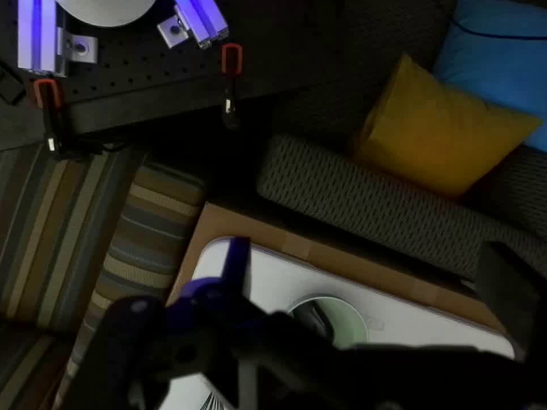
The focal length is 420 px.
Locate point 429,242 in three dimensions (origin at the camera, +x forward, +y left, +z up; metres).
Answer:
(0.743, -0.282, -0.068)

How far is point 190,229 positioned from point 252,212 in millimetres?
117

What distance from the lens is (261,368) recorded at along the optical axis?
0.303 ft

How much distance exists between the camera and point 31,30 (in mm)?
547

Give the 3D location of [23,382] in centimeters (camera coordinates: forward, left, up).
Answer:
(81.2, 47.2, -33.7)

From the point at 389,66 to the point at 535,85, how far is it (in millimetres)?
270

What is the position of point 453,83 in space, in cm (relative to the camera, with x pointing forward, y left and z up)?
(80.0, -35.0, 23.7)

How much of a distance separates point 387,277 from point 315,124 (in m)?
0.34

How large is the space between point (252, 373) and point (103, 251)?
0.91 meters

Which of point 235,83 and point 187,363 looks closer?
point 187,363

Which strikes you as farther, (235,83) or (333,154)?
(333,154)

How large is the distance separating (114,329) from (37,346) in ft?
3.10

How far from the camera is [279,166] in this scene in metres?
0.73

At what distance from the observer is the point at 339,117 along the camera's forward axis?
2.781 ft

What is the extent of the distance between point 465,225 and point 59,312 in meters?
0.86

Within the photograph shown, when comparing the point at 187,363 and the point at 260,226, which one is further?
the point at 260,226

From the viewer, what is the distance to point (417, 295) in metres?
0.73

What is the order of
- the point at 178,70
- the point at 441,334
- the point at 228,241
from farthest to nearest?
the point at 441,334, the point at 228,241, the point at 178,70

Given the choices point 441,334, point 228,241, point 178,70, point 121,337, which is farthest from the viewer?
point 441,334

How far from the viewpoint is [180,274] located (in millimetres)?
727

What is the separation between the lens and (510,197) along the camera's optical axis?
0.82m

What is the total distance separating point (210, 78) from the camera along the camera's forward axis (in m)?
0.62

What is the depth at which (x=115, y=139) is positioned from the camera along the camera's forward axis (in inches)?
29.58
